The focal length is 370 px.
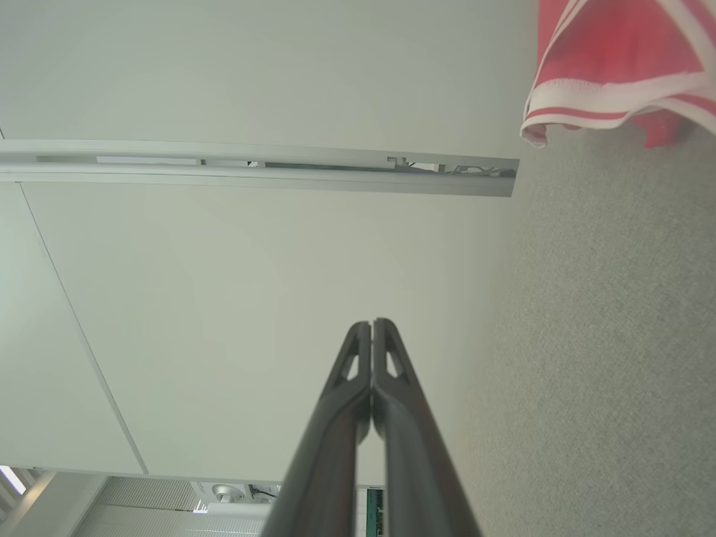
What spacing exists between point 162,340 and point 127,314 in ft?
0.331

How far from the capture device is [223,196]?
713 mm

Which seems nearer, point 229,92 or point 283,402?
point 229,92

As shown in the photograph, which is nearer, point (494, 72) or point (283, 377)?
point (494, 72)

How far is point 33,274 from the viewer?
779 mm

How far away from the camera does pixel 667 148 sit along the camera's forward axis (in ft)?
0.598

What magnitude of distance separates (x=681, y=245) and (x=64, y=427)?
139.1 cm

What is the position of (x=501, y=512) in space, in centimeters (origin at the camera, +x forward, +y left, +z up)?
(34.3, -14.4, -24.5)

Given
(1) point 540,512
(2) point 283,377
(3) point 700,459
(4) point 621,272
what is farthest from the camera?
(2) point 283,377

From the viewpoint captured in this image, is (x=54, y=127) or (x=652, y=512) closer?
(x=652, y=512)

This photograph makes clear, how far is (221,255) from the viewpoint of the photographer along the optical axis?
0.777 m

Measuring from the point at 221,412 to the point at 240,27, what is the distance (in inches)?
35.00

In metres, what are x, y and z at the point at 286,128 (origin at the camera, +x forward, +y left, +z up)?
(0.706, 0.133, 0.258)

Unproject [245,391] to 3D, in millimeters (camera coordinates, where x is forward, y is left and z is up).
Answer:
(956, 299, -325)

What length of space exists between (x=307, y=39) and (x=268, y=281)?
46.3 centimetres

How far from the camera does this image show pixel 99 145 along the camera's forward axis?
0.675 meters

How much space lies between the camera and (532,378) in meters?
0.301

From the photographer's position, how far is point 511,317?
0.357m

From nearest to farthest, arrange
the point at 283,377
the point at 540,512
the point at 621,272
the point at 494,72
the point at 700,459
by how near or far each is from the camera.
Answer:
the point at 700,459 → the point at 621,272 → the point at 540,512 → the point at 494,72 → the point at 283,377

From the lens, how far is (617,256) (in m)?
0.212

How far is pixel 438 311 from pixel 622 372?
623mm

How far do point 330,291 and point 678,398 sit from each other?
69.9 centimetres

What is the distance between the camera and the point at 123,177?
691mm
